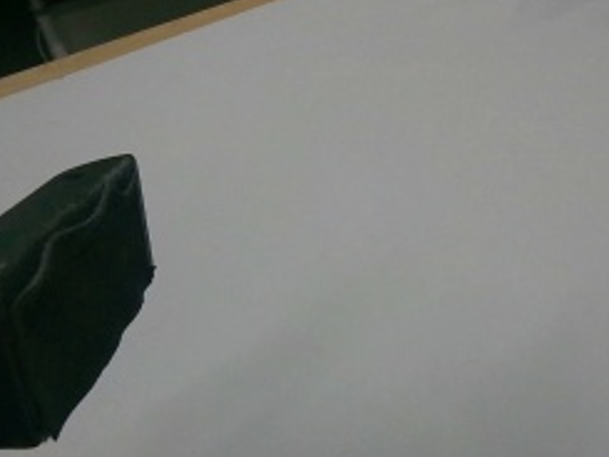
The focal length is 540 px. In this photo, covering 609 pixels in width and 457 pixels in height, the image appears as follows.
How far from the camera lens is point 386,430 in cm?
15.7

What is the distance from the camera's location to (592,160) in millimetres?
239

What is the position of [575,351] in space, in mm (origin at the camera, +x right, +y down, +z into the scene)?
(86, 39, 166)

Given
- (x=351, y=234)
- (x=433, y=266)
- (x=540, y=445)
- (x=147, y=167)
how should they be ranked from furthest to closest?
(x=147, y=167) > (x=351, y=234) > (x=433, y=266) > (x=540, y=445)

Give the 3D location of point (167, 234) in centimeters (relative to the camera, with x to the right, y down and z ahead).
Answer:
(-5.9, 0.2, 24.2)

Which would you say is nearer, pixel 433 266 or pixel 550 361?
pixel 550 361

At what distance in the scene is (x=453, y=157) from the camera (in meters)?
0.26

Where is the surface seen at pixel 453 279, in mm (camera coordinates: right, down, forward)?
(56, 19, 197)

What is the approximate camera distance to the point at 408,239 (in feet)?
0.71

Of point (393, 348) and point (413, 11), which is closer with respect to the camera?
point (393, 348)

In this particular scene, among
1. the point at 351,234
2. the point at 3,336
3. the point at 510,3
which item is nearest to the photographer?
the point at 3,336

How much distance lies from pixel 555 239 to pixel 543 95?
0.398 ft

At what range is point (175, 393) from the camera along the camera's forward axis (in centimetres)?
17.9

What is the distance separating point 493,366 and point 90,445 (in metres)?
0.12

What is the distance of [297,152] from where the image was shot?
27.9 cm

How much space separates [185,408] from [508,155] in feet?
0.59

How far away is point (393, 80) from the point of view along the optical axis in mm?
325

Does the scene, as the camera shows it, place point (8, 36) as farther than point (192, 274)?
Yes

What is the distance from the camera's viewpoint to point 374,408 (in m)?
0.16

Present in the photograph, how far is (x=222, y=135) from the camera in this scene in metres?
0.30

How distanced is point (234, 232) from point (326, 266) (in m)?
0.05

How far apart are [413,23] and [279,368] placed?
0.31 metres

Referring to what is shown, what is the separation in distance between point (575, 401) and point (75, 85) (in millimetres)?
365
